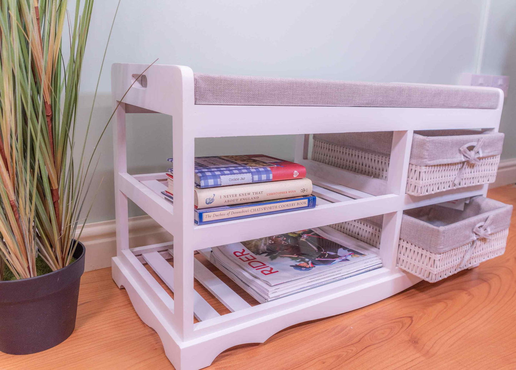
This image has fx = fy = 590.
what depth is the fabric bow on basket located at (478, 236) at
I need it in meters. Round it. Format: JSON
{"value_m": 1.3}
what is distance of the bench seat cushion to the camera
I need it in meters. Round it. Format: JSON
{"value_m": 1.1}
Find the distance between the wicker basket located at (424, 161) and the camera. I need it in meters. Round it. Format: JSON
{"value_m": 1.2}
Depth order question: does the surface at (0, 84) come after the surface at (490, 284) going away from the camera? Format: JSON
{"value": false}
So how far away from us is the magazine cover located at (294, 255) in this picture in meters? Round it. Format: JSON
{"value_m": 1.3}
